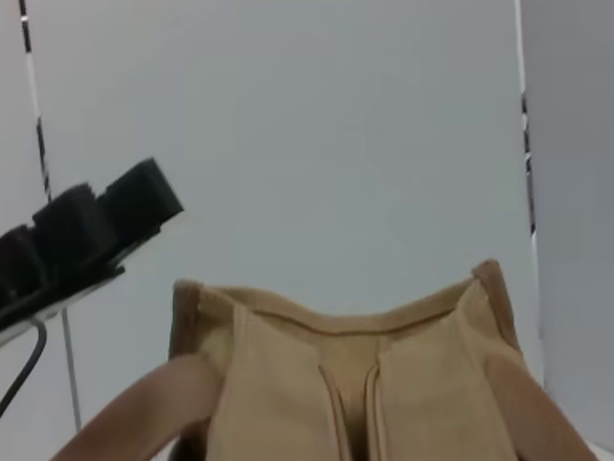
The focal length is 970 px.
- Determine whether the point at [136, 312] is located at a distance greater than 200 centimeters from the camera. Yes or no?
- No
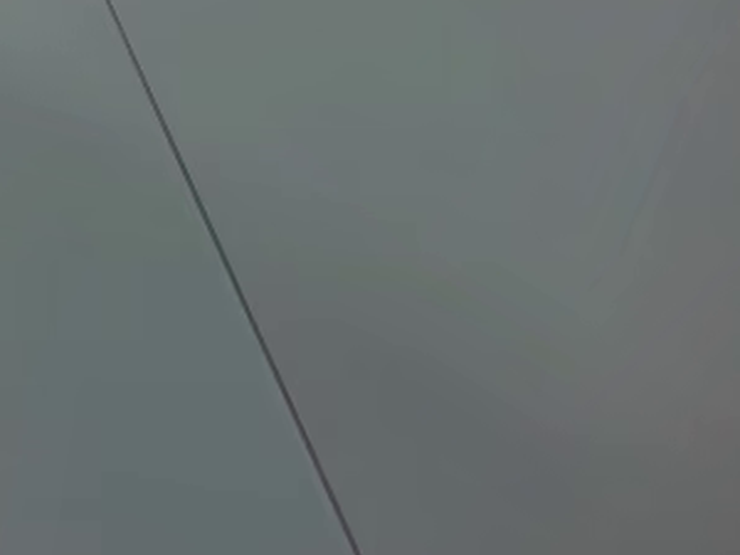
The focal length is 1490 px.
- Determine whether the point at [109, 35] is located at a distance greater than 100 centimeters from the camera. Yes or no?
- No
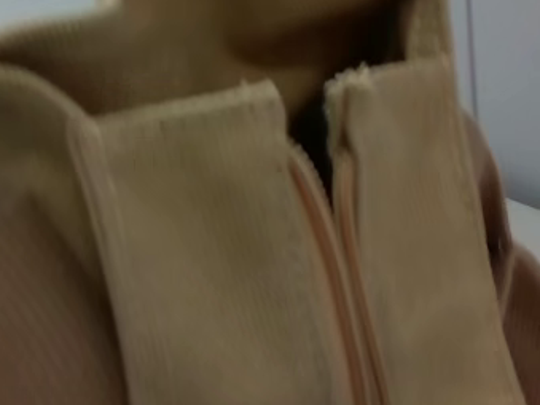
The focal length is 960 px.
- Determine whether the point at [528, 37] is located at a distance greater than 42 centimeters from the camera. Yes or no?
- Yes
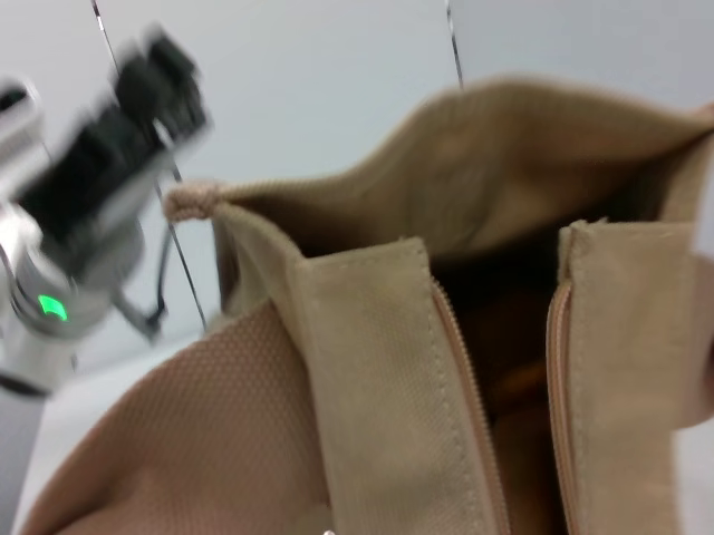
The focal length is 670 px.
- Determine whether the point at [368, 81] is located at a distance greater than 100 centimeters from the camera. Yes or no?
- No
